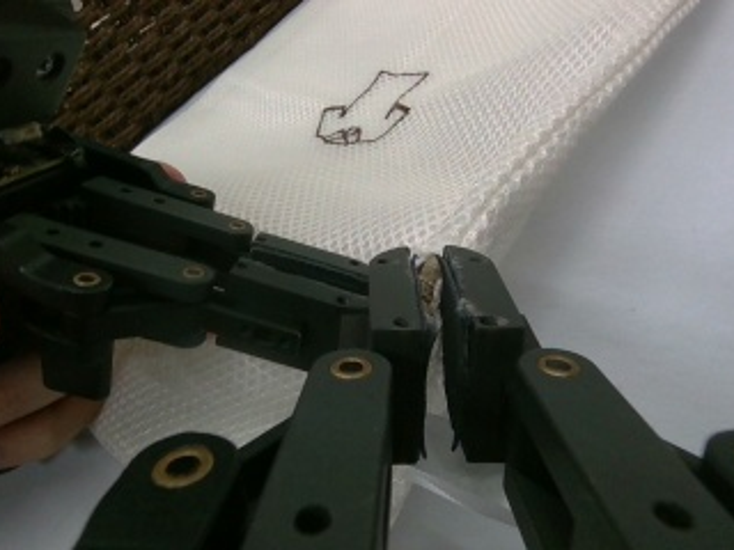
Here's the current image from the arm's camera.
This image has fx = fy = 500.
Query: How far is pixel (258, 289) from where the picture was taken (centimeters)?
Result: Estimated at 12.3 cm.
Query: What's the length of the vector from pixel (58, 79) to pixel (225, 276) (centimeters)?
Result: The distance is about 8.0 cm.
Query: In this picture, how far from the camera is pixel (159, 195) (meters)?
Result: Estimated at 0.151 m.
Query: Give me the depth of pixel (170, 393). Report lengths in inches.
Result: Depth: 6.9 in.
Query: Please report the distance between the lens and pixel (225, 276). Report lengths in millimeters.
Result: That's 132 mm.
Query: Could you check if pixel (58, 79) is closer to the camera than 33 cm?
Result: yes
